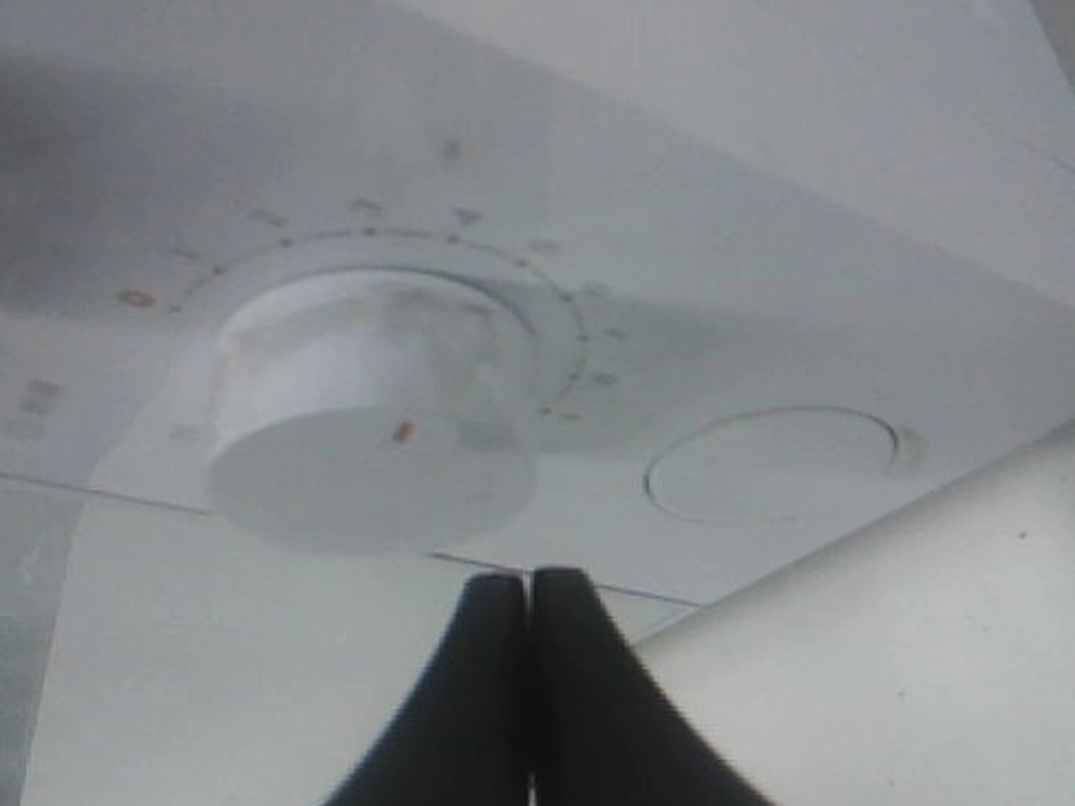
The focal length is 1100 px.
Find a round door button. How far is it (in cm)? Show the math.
Location: (771, 467)
Edges: (645, 490), (903, 439)
Size in the image = sqrt((903 - 645)**2 + (490 - 439)**2) = 263 px
Physical size ~ 3.6 cm
Distance from the camera = focal length * physical size / size in the image = 1100 * 3.6 / 263 = 15.1 cm
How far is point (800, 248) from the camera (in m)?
0.119
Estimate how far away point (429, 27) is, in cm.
9.4
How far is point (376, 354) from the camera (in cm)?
11.1
